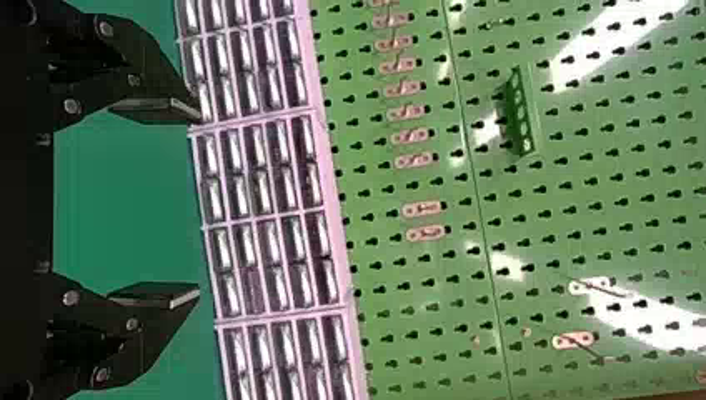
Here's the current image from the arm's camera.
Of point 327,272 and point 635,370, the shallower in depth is point 327,272.
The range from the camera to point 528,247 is 71.4 centimetres.
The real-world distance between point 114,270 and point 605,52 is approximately 91.6 centimetres.
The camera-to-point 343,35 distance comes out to 76.0 centimetres.
